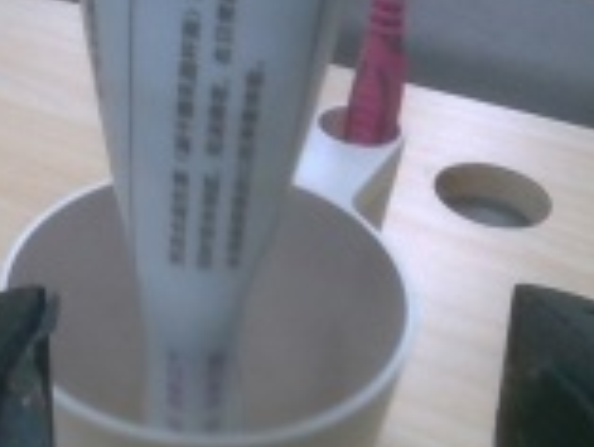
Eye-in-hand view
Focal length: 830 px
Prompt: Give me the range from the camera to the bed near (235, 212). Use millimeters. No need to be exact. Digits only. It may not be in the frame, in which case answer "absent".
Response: absent

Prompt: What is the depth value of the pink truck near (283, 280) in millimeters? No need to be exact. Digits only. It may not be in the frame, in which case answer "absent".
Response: absent

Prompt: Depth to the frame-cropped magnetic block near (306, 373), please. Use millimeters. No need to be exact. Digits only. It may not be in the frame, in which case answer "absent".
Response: absent

